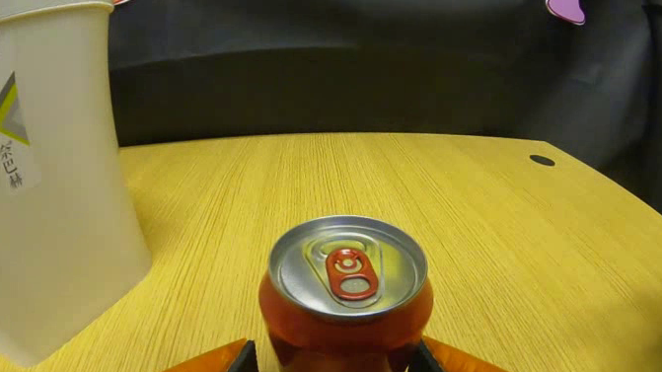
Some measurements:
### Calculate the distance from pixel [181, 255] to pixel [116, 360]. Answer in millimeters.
Best guess: 129 mm.

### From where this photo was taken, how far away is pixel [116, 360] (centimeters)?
The depth is 14.7 cm.

